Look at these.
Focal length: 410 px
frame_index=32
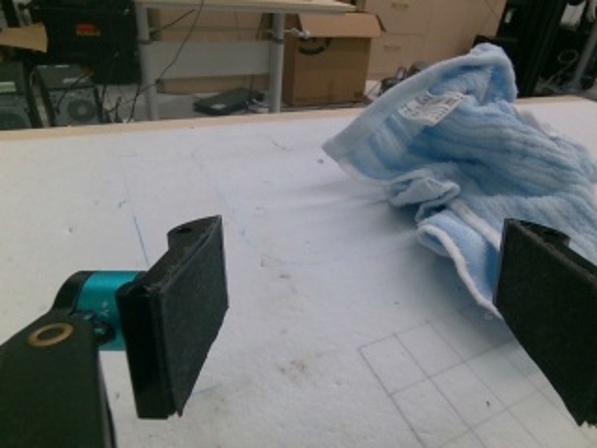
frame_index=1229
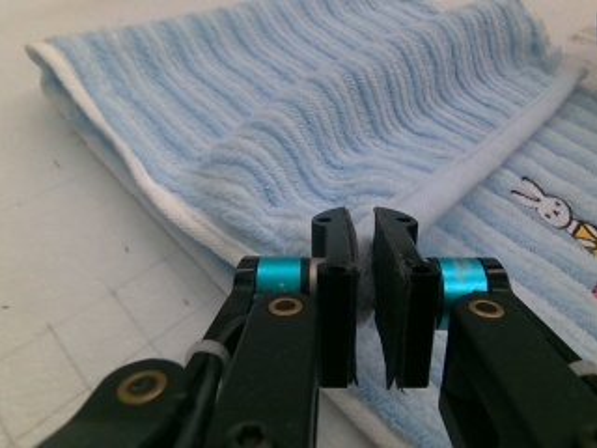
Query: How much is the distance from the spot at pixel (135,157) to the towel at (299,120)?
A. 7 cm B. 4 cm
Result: A. 7 cm
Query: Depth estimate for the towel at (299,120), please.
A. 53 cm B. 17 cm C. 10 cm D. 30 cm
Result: B. 17 cm
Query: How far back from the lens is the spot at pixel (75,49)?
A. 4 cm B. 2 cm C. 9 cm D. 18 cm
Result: D. 18 cm
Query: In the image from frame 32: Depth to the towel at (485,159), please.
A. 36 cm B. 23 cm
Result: B. 23 cm
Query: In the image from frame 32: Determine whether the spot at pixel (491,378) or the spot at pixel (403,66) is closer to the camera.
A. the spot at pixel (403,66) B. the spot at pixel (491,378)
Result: B. the spot at pixel (491,378)
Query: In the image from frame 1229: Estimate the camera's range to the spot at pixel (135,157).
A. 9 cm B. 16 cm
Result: B. 16 cm
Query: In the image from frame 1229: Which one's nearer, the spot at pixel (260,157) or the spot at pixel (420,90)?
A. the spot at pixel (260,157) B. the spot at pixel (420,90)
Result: A. the spot at pixel (260,157)
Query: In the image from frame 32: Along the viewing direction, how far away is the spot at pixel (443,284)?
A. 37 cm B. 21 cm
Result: B. 21 cm
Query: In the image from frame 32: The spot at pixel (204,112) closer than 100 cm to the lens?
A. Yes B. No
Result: B. No
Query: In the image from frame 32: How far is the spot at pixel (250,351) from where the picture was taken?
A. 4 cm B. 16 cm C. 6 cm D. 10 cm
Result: B. 16 cm
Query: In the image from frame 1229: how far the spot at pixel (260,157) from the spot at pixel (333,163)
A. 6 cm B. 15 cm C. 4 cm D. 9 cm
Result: C. 4 cm
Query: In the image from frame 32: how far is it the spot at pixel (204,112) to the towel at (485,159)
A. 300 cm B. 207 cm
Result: B. 207 cm
